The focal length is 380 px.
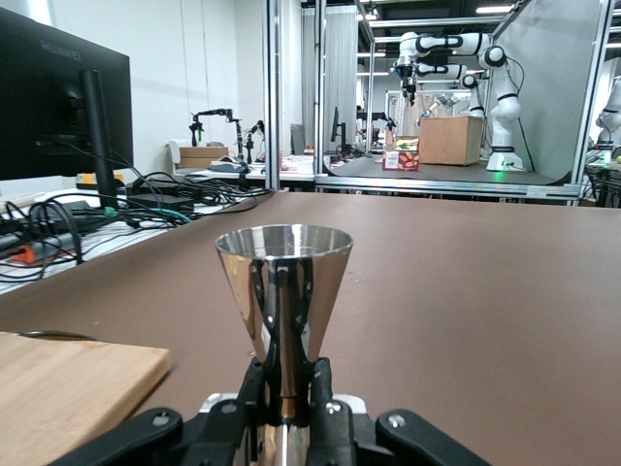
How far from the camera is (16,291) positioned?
0.472 metres

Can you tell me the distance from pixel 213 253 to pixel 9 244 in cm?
32.2

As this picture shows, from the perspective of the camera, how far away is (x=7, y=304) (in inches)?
17.09

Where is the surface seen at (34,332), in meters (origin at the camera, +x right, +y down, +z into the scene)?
(-0.269, 0.092, 0.358)

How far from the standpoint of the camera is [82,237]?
0.721m

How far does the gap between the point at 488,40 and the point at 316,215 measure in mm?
1887

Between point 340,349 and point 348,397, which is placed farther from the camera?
point 340,349

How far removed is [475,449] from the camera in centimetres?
23.9

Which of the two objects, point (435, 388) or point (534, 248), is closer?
point (435, 388)

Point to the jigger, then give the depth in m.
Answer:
[283, 277], 0.110 m

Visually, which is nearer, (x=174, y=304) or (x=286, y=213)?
(x=174, y=304)

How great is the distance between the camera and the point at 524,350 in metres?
0.352

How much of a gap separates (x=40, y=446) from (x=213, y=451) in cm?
19.7

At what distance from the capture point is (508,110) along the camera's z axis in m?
2.162

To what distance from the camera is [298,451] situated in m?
0.130

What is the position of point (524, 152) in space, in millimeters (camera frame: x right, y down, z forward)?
(1306, -523, 2315)

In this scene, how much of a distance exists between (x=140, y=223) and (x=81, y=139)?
0.890ft

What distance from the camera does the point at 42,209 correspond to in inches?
25.10
